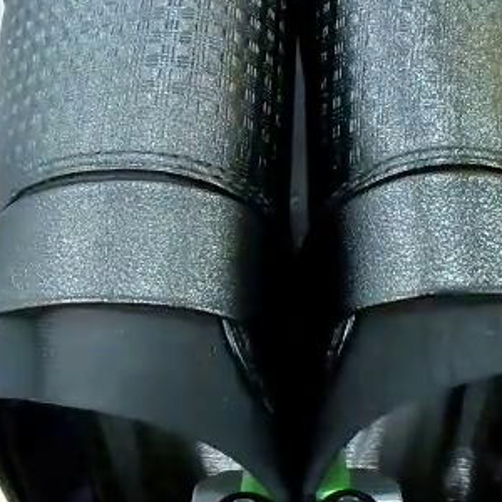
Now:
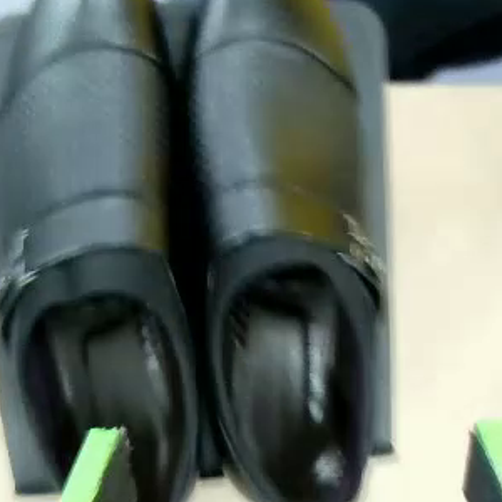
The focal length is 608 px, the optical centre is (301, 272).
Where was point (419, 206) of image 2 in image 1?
out of view
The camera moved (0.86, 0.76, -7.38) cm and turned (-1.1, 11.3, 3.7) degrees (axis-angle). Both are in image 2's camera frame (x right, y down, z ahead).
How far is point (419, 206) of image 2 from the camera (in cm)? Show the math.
Match in image 1: out of view, so can't triangulate
Depth by eye ≈ 42.4 cm
